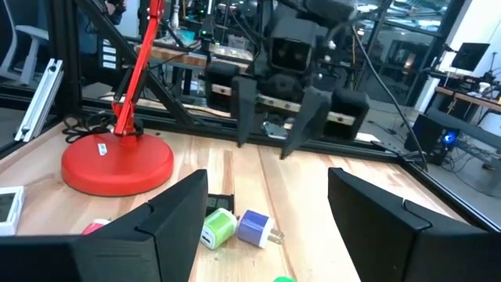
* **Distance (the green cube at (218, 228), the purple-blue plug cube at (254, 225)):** 4.2 centimeters
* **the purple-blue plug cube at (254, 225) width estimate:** 3.4 centimeters
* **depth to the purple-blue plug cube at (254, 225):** 28.6 centimeters
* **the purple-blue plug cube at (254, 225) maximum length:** 5.4 centimeters
